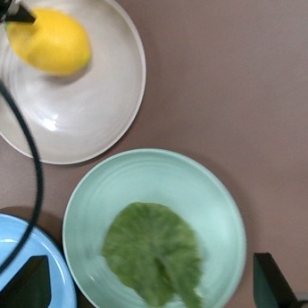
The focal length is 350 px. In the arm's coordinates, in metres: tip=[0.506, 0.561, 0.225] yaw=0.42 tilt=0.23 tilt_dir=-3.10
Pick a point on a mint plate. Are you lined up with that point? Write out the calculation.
Mint plate: pixel (156, 175)
Spot straight below the gripper: (204, 183)
Offset right in the picture ≈ -0.052 m
Offset up in the picture ≈ 0.007 m
Picture right, in the arm's axes = (cos(yaw), sin(yaw)) = (cos(0.42), sin(0.42)) = (0.913, 0.408)
Picture up, in the arm's axes = (-sin(yaw), cos(yaw)) = (-0.408, 0.913)
Move = offset right · picture right + offset up · picture up = -0.052 · (0.913, 0.408) + 0.007 · (-0.408, 0.913) = (-0.050, -0.015) m
New position = tip + move = (0.506, 0.561) + (-0.050, -0.015) = (0.456, 0.546) m
Length of the move = √((-0.050)² + (-0.015)²) = 0.052 m
Lined up (within 0.02 m)? 0.052 ≥ 0.02, so no
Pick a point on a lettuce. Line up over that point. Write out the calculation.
Lettuce: pixel (152, 253)
Spot straight below the gripper: (204, 183)
Offset right in the picture ≈ -0.056 m
Offset up in the picture ≈ -0.076 m
Picture right, in the arm's axes = (cos(yaw), sin(yaw)) = (cos(0.42), sin(0.42)) = (0.913, 0.408)
Picture up, in the arm's axes = (-sin(yaw), cos(yaw)) = (-0.408, 0.913)
Move = offset right · picture right + offset up · picture up = -0.056 · (0.913, 0.408) + (-0.076) · (-0.408, 0.913) = (-0.020, -0.092) m
New position = tip + move = (0.506, 0.561) + (-0.020, -0.092) = (0.486, 0.469) m
Length of the move = √((-0.020)² + (-0.092)²) = 0.094 m
Lined up already (within 0.02 m)? 0.094 ≥ 0.02, so no
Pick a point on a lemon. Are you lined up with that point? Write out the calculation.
Lemon: pixel (51, 42)
Spot straight below the gripper: (204, 183)
Offset right in the picture ≈ -0.141 m
Offset up in the picture ≈ 0.143 m
Picture right, in the arm's axes = (cos(yaw), sin(yaw)) = (cos(0.42), sin(0.42)) = (0.913, 0.408)
Picture up, in the arm's axes = (-sin(yaw), cos(yaw)) = (-0.408, 0.913)
Move = offset right · picture right + offset up · picture up = -0.141 · (0.913, 0.408) + 0.143 · (-0.408, 0.913) = (-0.187, 0.073) m
New position = tip + move = (0.506, 0.561) + (-0.187, 0.073) = (0.319, 0.634) m
Length of the move = √((-0.187)² + 0.073²) = 0.201 m
Lined up (within 0.02 m)? 0.201 ≥ 0.02, so no
